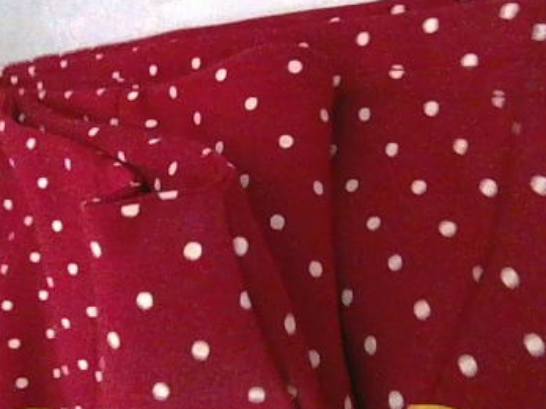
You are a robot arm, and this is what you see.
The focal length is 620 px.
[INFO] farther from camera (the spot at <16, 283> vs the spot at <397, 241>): spot at <16, 283>
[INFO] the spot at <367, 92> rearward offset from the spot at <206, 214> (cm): 2.8
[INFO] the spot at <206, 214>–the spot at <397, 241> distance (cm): 4.2
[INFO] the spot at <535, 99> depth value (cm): 11.7
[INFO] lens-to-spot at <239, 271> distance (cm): 11.4
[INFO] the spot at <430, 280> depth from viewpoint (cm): 12.5
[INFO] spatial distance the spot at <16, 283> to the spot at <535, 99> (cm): 15.1
